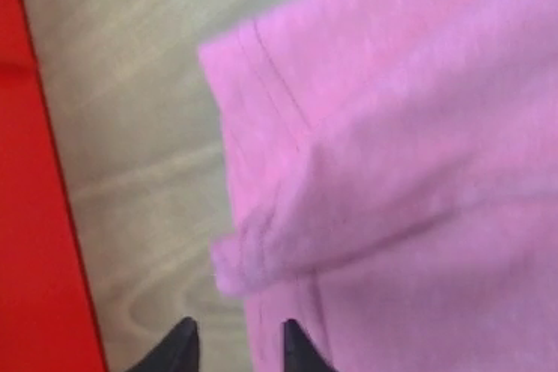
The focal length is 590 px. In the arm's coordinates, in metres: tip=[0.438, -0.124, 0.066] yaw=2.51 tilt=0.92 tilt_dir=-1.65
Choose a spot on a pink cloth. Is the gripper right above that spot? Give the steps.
Pink cloth: pixel (480, 134)
Where the gripper would land: (323, 303)
Offset right in the image ≈ 0.048 m
Offset up in the image ≈ 0.049 m
Image right, in the arm's axes = (cos(yaw), sin(yaw)) = (cos(2.51), sin(2.51)) = (-0.807, 0.590)
Image up, in the arm's axes = (-sin(yaw), cos(yaw)) = (-0.590, -0.807)
Move = offset right × image right + offset up × image up = 0.048 × (-0.807, 0.590) + 0.049 × (-0.590, -0.807) = (-0.068, -0.011) m
Goal = tip + move = (0.438, -0.124) + (-0.068, -0.011) = (0.370, -0.135) m
Distance to move = √((-0.068)² + (-0.011)²) = 0.069 m
Lined up (within 0.02 m)? 0.069 ≥ 0.02, so no
